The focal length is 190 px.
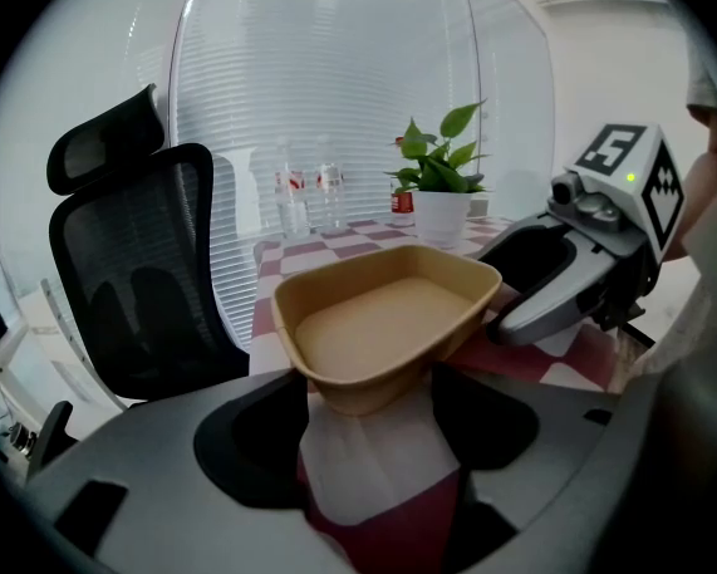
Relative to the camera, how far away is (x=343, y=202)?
0.420 m

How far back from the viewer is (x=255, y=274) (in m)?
0.548

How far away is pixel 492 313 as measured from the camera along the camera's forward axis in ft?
0.517

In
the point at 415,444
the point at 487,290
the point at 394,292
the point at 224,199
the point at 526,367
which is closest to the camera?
the point at 415,444

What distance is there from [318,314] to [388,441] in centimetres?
11.7

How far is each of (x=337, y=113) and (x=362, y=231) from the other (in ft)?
1.180

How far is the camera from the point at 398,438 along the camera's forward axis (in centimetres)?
8.7

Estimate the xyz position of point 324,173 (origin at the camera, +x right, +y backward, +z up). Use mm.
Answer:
(-76, -368, 242)

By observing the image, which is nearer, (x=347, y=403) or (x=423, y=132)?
(x=347, y=403)

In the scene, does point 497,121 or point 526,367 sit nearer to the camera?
point 526,367

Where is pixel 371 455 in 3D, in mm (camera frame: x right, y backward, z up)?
(5, -80, -88)

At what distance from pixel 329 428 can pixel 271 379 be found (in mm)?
54

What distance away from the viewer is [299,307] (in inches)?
6.32

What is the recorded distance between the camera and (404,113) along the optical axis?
470 mm

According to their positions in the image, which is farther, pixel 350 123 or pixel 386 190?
pixel 386 190

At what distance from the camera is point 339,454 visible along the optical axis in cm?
8.2

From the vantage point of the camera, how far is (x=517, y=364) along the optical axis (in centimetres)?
10.7

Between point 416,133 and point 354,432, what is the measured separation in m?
0.407

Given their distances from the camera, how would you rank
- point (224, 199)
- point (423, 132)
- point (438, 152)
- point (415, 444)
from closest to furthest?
point (415, 444)
point (438, 152)
point (224, 199)
point (423, 132)

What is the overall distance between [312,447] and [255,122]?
2.053 ft

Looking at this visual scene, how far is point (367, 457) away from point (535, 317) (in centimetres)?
11.8

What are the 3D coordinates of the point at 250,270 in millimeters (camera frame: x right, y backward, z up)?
(-328, -538, 48)

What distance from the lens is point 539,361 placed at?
0.104 metres
